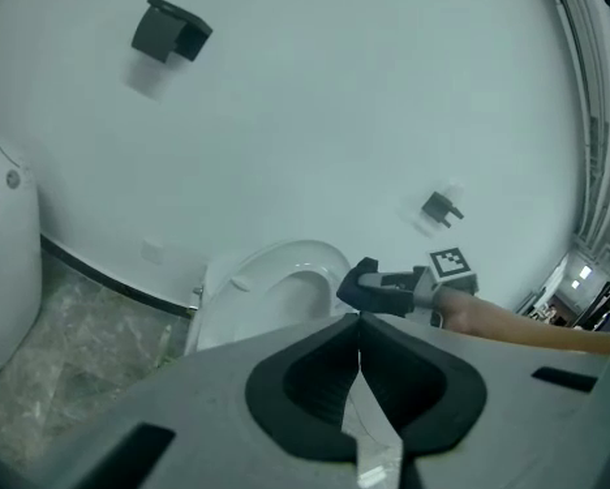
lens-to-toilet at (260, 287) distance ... 416 mm.
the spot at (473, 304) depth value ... 220 mm.
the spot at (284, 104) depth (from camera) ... 485 mm.
